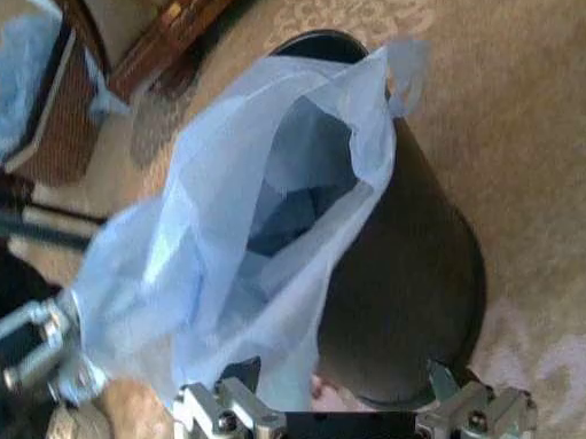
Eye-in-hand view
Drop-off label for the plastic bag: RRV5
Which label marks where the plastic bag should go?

The plastic bag should go to the spot labelled RRV5.

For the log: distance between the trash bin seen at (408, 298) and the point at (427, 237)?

1.7 inches

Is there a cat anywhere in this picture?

No.

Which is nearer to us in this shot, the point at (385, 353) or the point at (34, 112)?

the point at (385, 353)

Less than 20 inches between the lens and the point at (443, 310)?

yes

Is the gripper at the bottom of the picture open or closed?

It's open.

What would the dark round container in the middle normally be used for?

It is normally used for holding trash.

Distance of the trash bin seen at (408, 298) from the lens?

12.4 inches

